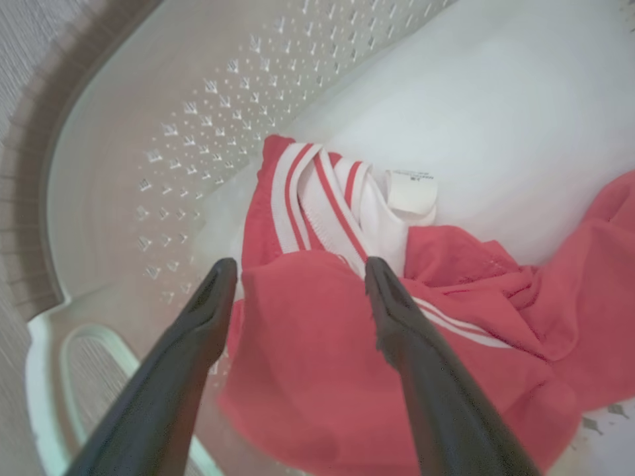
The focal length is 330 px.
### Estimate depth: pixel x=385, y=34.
6.5 inches

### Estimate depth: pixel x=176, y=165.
5.7 inches

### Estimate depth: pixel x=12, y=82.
10.1 inches

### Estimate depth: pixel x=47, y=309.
3.7 inches

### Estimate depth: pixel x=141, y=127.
4.5 inches

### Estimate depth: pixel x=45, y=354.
3.5 inches

